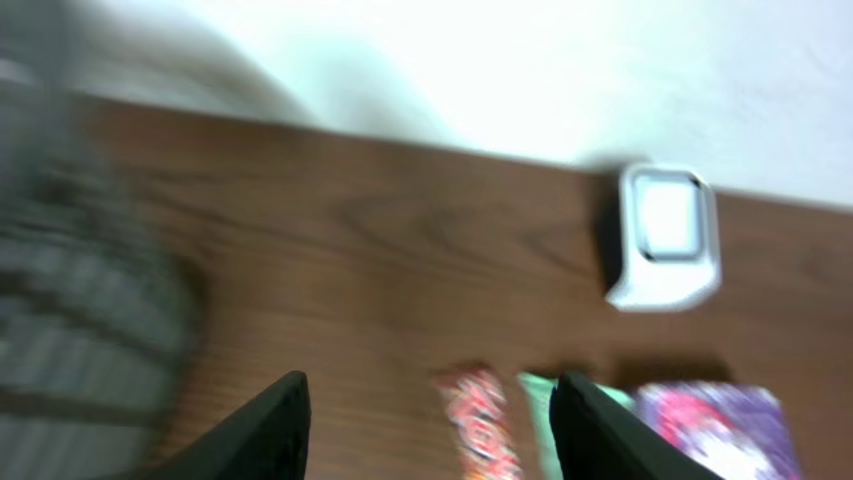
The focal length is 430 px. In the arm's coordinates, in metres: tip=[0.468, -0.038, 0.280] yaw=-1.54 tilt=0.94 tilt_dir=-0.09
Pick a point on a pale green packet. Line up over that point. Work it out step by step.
Pale green packet: pixel (537, 386)
Going straight down, the gripper lands at: (369, 444)
Offset right in the picture ~ 0.147 m
Offset up in the picture ~ 0.051 m
Picture right, in the arm's axes = (cos(yaw), sin(yaw)) = (cos(-1.54), sin(-1.54)) = (0.031, -1.000)
Picture up, in the arm's axes = (-sin(yaw), cos(yaw)) = (1.000, 0.031)
Move = offset right * picture right + offset up * picture up = 0.147 * (0.031, -1.000) + 0.051 * (1.000, 0.031) = (0.056, -0.145) m
Target = tip + move = (0.468, -0.038) + (0.056, -0.145) = (0.524, -0.183) m
Length of the move = sqrt(0.056**2 + (-0.145)**2) = 0.155 m
Lined up already (within 0.02 m)? 0.155 >= 0.02, so no
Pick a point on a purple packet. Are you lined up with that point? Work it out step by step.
Purple packet: pixel (717, 419)
Going straight down, the gripper lands at: (369, 444)
Offset right in the picture ~ 0.265 m
Offset up in the picture ~ 0.019 m
Picture right, in the arm's axes = (cos(yaw), sin(yaw)) = (cos(-1.54), sin(-1.54)) = (0.031, -1.000)
Picture up, in the arm's axes = (-sin(yaw), cos(yaw)) = (1.000, 0.031)
Move = offset right * picture right + offset up * picture up = 0.265 * (0.031, -1.000) + 0.019 * (1.000, 0.031) = (0.027, -0.264) m
Target = tip + move = (0.468, -0.038) + (0.027, -0.264) = (0.495, -0.302) m
Length of the move = sqrt(0.027**2 + (-0.264)**2) = 0.265 m
Lined up (within 0.02 m)? 0.265 >= 0.02, so no
